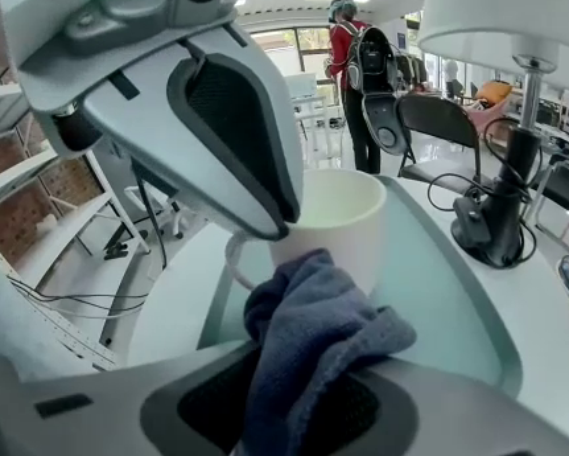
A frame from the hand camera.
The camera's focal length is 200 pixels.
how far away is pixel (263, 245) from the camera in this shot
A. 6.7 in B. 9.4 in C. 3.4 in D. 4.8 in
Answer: B
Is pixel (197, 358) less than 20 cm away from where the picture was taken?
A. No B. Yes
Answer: B
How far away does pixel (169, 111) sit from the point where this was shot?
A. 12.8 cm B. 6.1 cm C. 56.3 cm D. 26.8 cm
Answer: B
